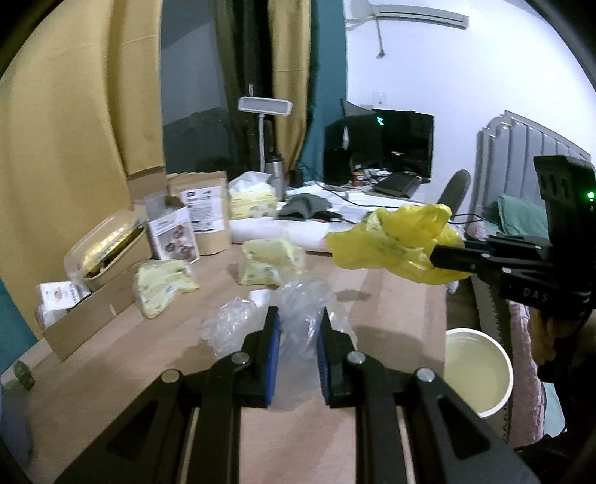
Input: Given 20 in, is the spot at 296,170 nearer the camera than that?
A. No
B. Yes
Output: A
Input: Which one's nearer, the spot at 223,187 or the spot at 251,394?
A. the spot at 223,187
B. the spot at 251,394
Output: B
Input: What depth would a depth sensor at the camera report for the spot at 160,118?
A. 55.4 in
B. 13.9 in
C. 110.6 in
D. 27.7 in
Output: B
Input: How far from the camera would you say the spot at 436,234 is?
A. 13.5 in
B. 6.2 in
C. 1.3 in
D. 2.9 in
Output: B
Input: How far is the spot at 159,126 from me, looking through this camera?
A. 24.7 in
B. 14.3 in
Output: B
